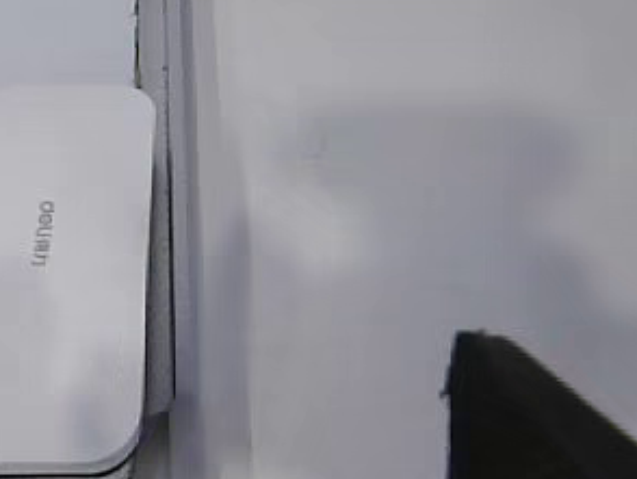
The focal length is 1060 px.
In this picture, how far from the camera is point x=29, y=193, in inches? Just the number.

12.5

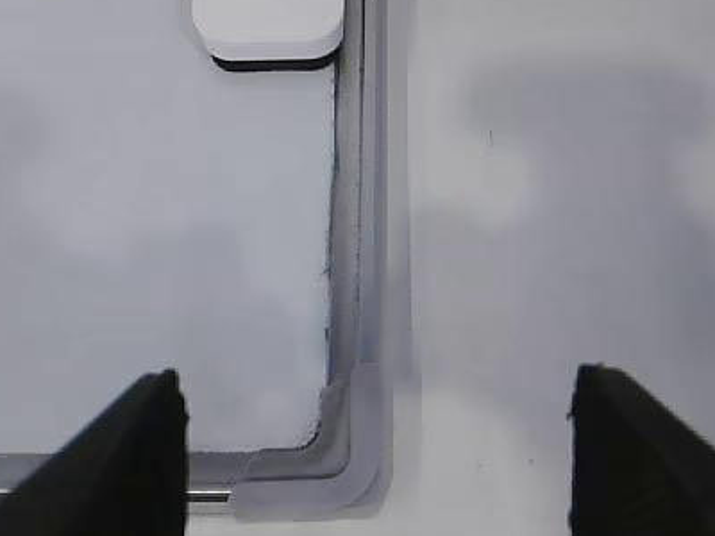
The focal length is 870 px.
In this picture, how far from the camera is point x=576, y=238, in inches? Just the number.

12.9

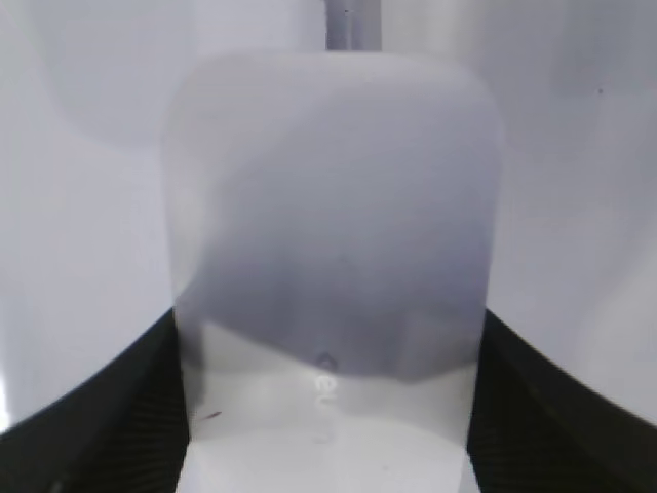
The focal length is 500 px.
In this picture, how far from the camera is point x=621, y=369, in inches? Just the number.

11.9

